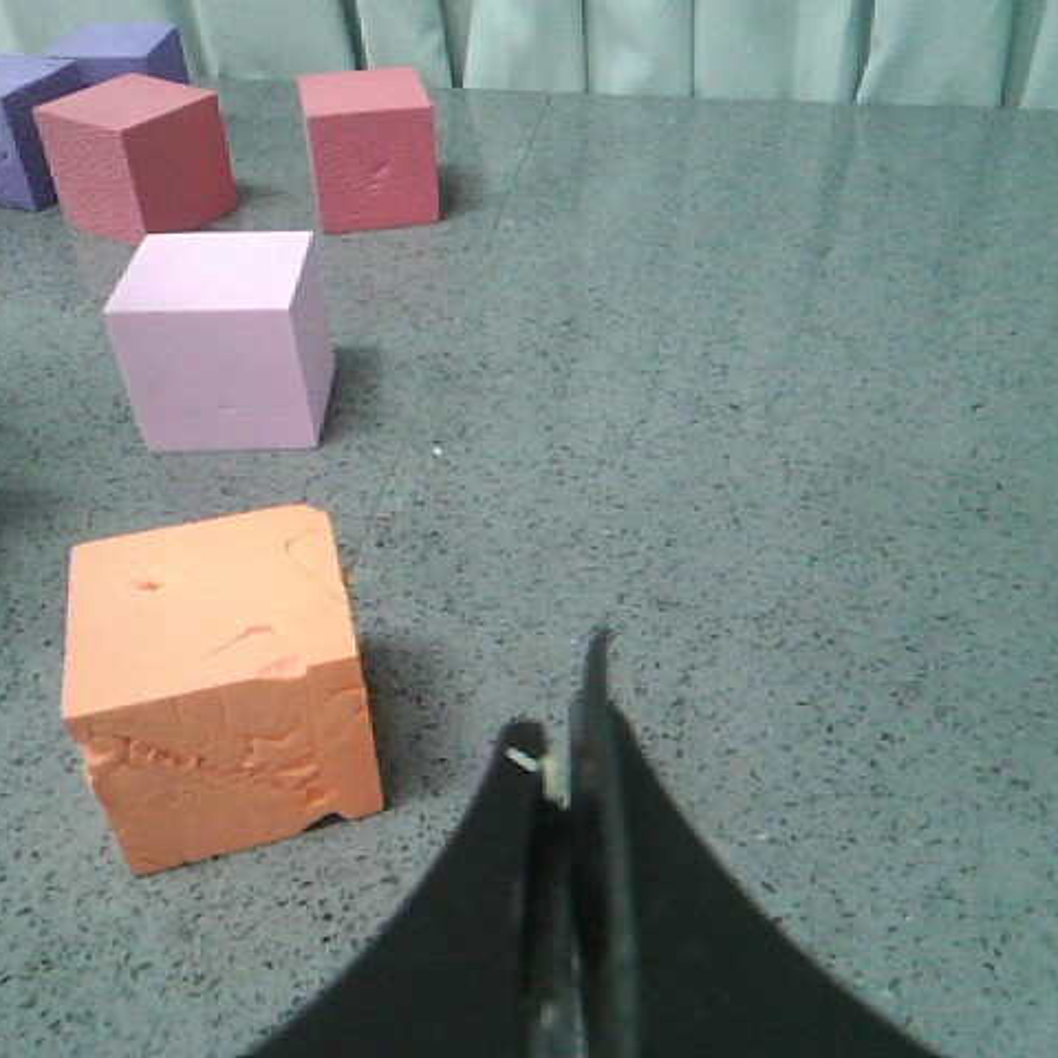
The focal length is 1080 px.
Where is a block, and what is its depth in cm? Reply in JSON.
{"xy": [217, 717], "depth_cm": 24.3}
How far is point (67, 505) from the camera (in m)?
0.383
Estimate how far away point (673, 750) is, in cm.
29.7
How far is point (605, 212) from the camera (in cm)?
57.1
